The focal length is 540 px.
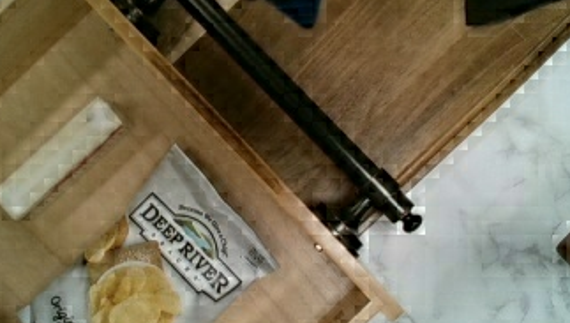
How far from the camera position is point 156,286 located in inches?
16.39

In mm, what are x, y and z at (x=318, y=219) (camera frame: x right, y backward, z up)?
(23, -370, -40)

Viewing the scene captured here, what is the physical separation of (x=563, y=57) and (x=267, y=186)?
0.942ft

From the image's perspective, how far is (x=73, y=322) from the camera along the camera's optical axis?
417 mm

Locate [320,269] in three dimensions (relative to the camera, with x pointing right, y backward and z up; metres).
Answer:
(0.029, -0.445, -0.088)

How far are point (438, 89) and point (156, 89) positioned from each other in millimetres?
240

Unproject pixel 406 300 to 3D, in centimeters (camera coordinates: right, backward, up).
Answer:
(10.5, -47.1, -12.0)

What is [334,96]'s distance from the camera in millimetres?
469

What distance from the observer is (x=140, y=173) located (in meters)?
0.460

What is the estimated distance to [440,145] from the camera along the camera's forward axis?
461 millimetres

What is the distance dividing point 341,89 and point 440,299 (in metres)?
0.199

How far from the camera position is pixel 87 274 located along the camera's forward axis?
1.387 feet

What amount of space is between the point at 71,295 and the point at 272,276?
157 millimetres

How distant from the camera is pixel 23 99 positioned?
46.8 cm

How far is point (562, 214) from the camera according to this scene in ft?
1.521

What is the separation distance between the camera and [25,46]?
44.0cm

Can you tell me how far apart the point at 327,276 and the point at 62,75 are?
0.282 m

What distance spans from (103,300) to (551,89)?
40.5cm
